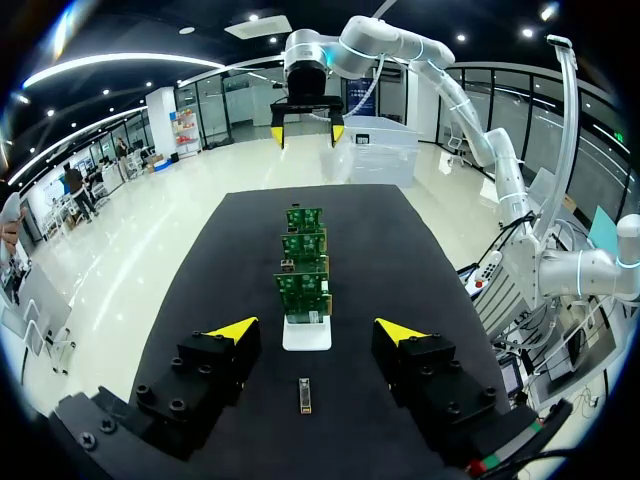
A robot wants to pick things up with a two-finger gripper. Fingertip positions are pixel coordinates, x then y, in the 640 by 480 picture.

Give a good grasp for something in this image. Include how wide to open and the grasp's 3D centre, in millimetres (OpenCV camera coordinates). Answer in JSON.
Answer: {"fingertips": [[269, 285], [336, 288]], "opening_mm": 86, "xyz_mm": [-25, 56, 262]}

